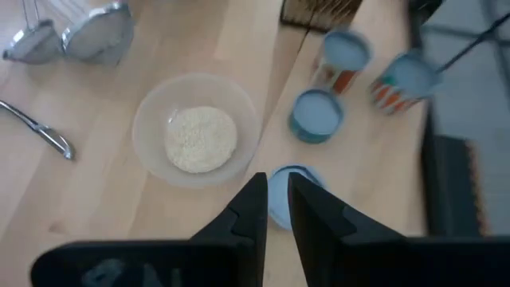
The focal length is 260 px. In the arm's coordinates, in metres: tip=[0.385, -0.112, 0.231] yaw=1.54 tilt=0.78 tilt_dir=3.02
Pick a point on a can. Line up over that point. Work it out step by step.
Can: at (343, 59)
Spot straight below the gripper: (245, 234)
Error right in the picture ≈ 0.107 m
Error up in the picture ≈ 0.192 m
Picture right, in the arm's axes = (cos(yaw), sin(yaw)) = (cos(1.54), sin(1.54)) = (0.031, 1.000)
Picture up, in the arm's axes = (-sin(yaw), cos(yaw)) = (-1.000, 0.031)
Move = error right × picture right + error up × picture up = 0.107 × (0.031, 1.000) + 0.192 × (-1.000, 0.031) = (-0.189, 0.113) m
Goal = tip + move = (0.385, -0.112) + (-0.189, 0.113) = (0.196, 0.001) m
Length of the move = √((-0.189)² + 0.113²) = 0.220 m
Already lined up (within 0.02 m)? 0.220 ≥ 0.02, so no
